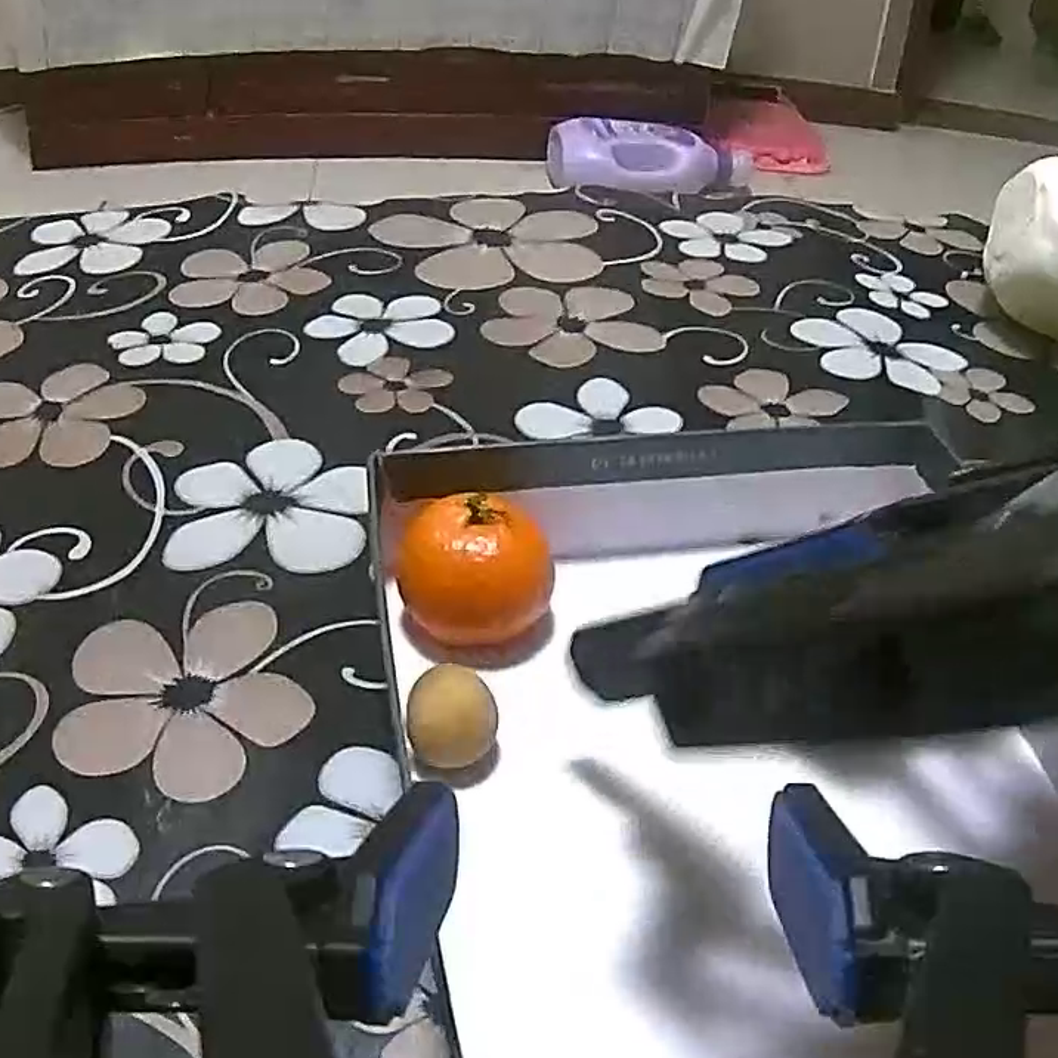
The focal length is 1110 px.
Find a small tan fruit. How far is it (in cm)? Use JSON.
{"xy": [449, 715], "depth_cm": 25.8}
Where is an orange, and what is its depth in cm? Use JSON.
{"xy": [473, 562], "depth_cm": 28.3}
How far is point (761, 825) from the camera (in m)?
0.27
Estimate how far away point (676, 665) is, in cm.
18.7
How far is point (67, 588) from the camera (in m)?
0.30
